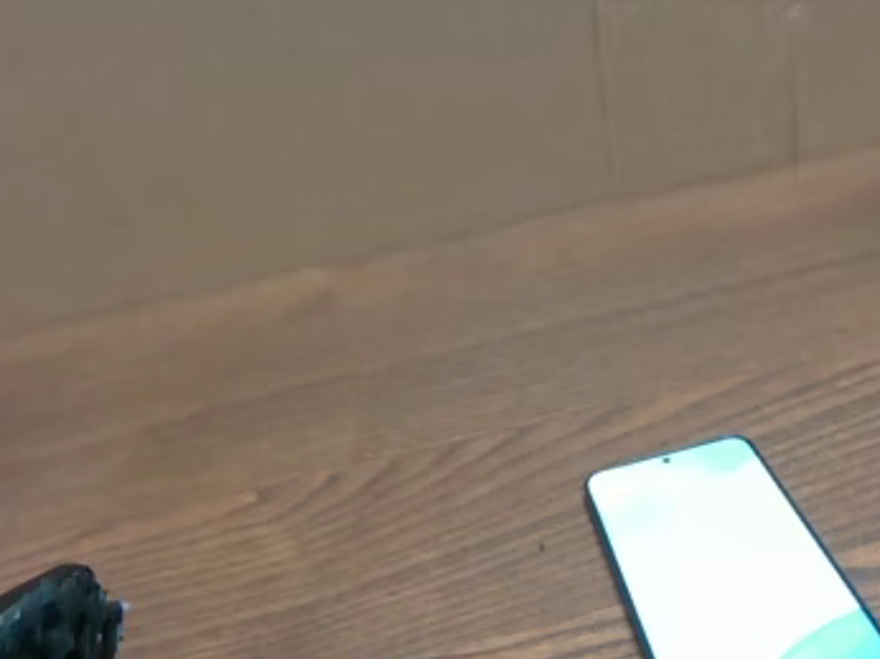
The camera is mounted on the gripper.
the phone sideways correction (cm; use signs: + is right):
8.2
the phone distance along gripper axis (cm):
13.3
